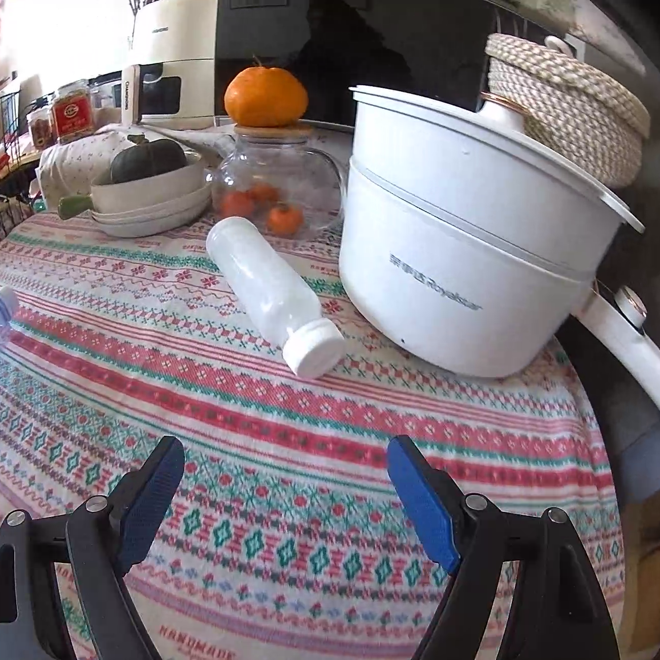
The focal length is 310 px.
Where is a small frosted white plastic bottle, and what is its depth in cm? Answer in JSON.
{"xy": [283, 308], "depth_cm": 19.2}
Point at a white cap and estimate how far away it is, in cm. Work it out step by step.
Position in the image: (314, 349)
Edges: (289, 367), (339, 330)
Span in the image = √((339 − 289)² + (367 − 330)²) = 62 px
True span ≈ 3.7 cm
Depth = focal length × true span / span in the image = 310 × 3.7 / 62 = 18.5 cm
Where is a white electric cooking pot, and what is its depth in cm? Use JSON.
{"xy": [475, 237], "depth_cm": 13.4}
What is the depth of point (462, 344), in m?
0.184
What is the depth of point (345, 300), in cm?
26.7
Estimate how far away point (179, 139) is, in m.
0.373
